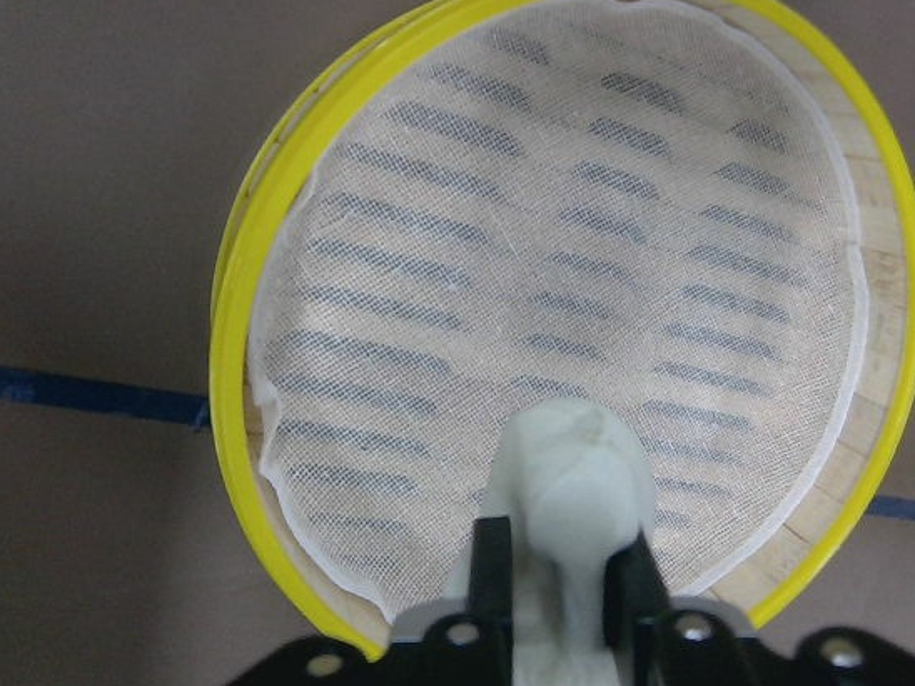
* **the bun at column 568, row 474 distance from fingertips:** 20 mm
